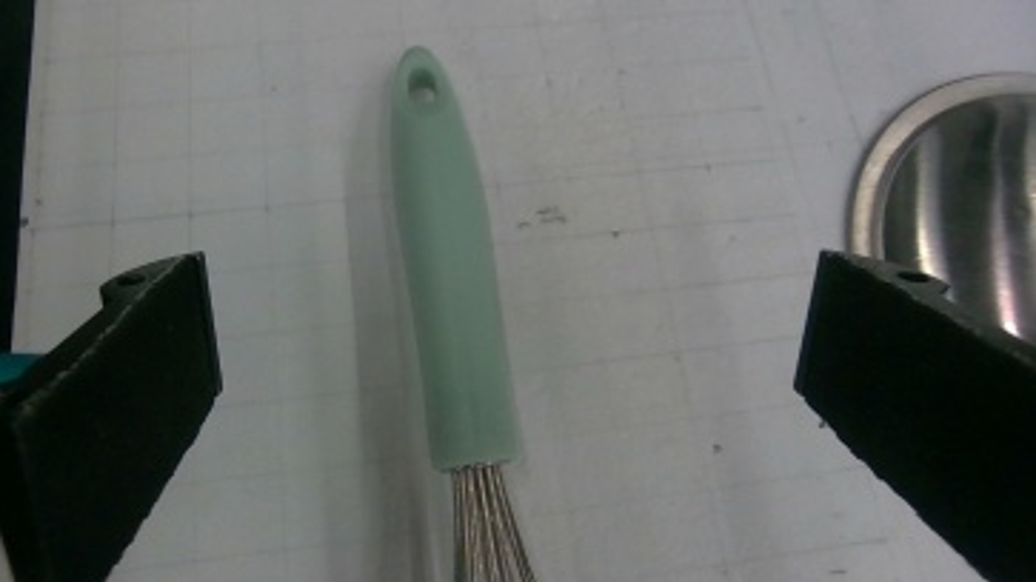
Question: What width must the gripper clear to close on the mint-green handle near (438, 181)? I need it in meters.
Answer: Maybe 0.024 m.

